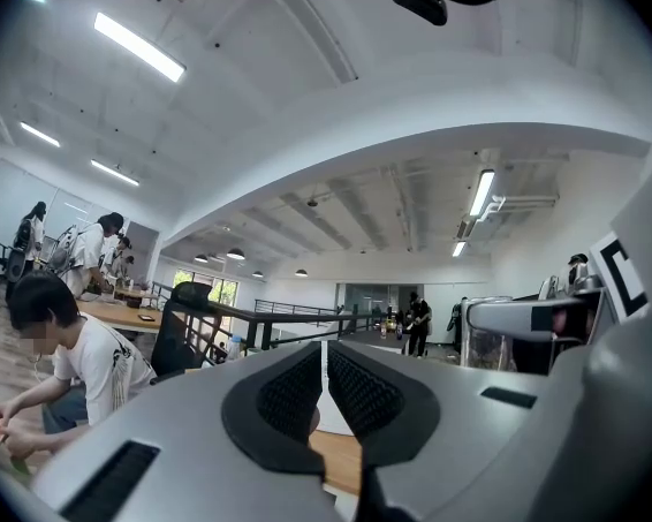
What is the distance between the camera and pixel (266, 288)? Roughly is fine. -> 8.0 m
distance pixel (211, 255) and pixel (194, 300)
Roughly is fine. -> 6.8 m
What's the camera's distance to pixel (196, 156)? Roughly is fine. -> 2.9 m
Quick one: how much further out is pixel (211, 255) than pixel (401, 141)? Roughly is fine. -> 5.5 m
How far is pixel (245, 161) from me, looking through this camera? Roughly is fine. -> 2.1 m
